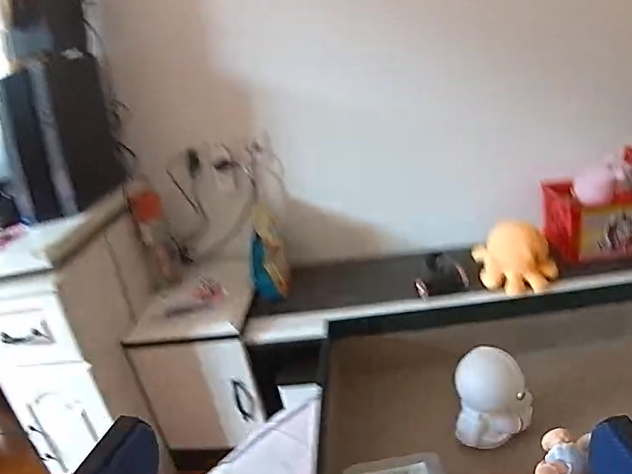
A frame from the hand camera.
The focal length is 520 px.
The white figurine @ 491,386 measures 47 mm across.
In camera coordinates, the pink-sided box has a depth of 413 mm.
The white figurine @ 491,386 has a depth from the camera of 317 mm.
